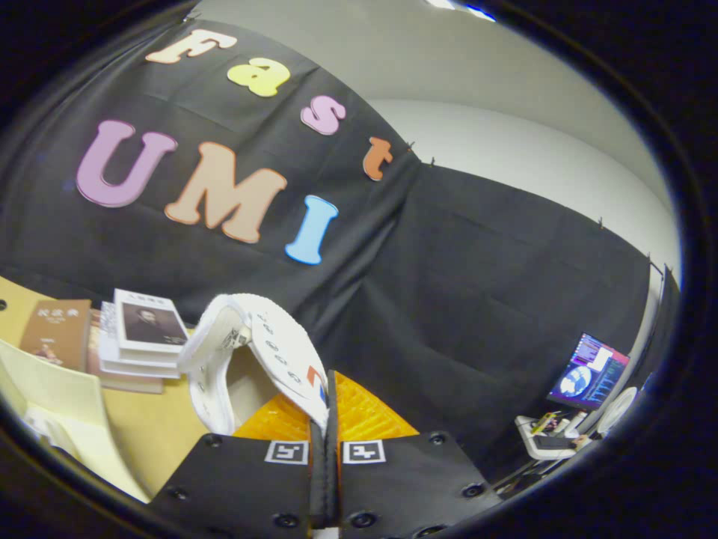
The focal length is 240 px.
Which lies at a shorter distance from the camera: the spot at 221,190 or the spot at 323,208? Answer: The spot at 221,190.
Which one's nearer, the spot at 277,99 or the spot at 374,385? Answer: The spot at 277,99.
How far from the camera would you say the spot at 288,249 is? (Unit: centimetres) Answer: Around 97.8 cm.
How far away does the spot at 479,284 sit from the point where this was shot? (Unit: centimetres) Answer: Around 106.8 cm.
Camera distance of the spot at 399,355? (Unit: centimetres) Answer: Around 112.3 cm.
